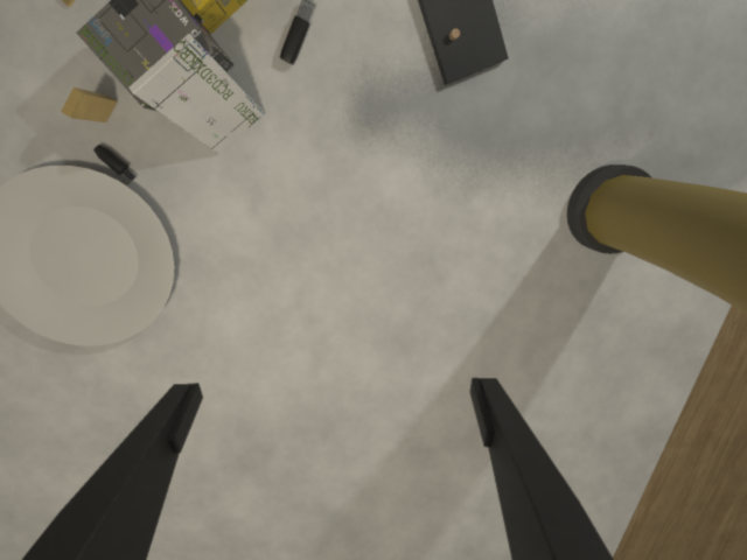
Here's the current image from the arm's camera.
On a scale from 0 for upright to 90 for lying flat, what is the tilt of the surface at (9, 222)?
about 72°
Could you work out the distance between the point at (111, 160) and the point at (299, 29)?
about 20.3 cm
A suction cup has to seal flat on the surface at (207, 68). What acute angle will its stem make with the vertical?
about 62°
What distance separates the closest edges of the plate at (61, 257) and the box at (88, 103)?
about 4.2 cm
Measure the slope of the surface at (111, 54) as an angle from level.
about 0°
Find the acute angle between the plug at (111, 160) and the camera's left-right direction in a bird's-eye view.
about 45°
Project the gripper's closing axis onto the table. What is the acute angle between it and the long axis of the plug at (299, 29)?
about 64°
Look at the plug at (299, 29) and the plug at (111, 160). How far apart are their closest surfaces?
about 16.9 cm
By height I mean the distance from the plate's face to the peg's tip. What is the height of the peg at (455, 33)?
about 0.9 cm
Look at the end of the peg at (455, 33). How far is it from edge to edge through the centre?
about 0.7 cm
